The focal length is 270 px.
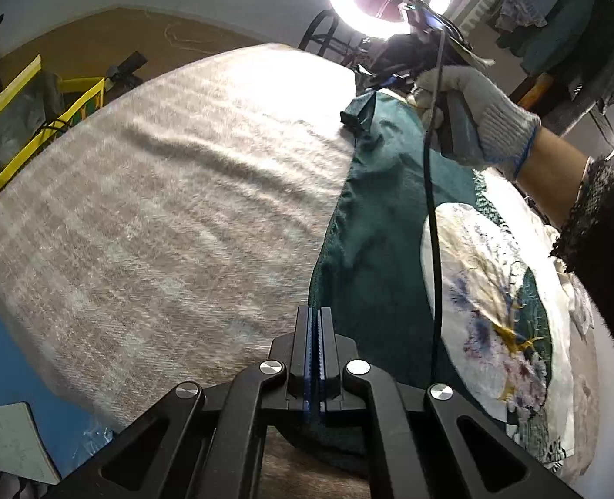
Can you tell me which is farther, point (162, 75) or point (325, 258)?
point (162, 75)

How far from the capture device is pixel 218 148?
8.17 inches

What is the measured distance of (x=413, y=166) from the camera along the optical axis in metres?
0.300

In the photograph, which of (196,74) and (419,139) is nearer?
(196,74)

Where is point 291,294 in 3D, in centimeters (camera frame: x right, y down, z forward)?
(-1.0, 2.7, 16.1)

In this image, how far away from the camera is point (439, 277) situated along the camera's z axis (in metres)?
0.214

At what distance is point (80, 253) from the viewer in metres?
0.125

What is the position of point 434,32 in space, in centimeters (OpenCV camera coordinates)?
(11.7, -20.2, 16.7)

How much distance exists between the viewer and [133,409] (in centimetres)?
9.6

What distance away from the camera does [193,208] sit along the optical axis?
0.171m

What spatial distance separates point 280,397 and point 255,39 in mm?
1716

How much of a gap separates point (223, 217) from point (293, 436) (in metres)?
0.142

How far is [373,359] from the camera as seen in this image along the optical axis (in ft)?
0.506

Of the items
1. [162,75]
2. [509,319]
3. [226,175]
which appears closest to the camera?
[226,175]

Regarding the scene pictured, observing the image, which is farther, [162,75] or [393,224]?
[162,75]

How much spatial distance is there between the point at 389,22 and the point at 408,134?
0.965 feet

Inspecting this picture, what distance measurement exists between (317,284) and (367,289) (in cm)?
3.7

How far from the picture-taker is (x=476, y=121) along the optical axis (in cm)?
17.8

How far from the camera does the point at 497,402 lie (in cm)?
16.5

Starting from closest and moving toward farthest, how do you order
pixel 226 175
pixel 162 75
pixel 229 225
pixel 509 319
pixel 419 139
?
pixel 229 225 → pixel 226 175 → pixel 509 319 → pixel 162 75 → pixel 419 139

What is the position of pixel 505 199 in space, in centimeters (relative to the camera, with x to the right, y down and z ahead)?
(39.7, -10.0, 42.3)

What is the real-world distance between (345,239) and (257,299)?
0.269 feet

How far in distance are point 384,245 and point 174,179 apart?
0.560ft
